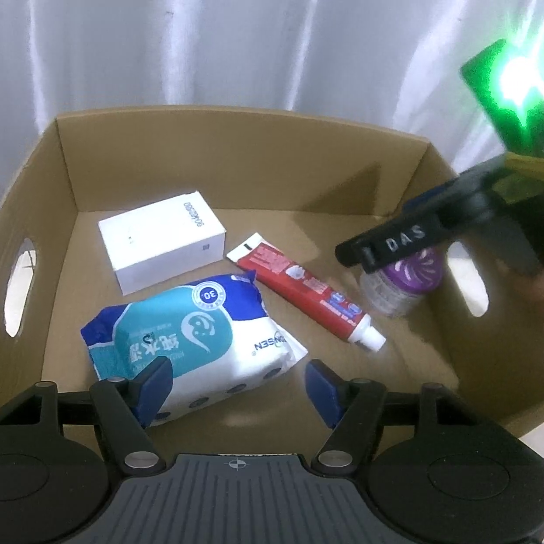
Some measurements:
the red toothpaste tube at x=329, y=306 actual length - 15.4 cm
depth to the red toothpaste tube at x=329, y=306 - 26.3 cm
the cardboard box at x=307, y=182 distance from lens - 32.2 cm
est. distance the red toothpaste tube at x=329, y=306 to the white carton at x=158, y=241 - 14.7 cm
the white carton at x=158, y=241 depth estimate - 25.7 cm
